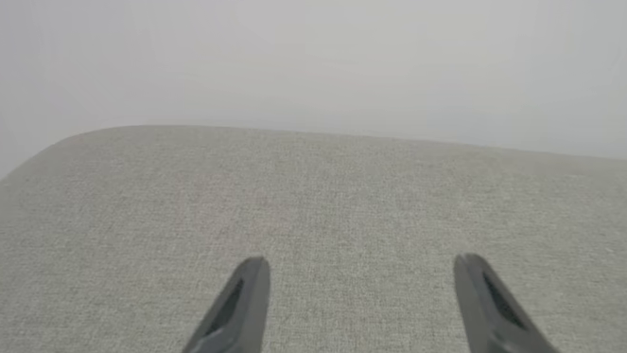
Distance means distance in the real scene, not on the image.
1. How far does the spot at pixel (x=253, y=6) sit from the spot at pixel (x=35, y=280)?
About 35.4 cm
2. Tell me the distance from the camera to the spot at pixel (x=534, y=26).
About 49.0 cm
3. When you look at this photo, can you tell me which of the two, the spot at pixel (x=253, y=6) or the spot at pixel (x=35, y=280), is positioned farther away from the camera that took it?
The spot at pixel (x=253, y=6)
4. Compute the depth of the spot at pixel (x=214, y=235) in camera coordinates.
About 28.8 cm
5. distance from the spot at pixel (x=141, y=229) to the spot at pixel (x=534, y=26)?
About 44.7 cm
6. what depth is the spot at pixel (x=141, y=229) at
About 29.6 cm
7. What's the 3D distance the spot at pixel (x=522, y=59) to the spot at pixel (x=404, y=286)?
About 37.9 cm
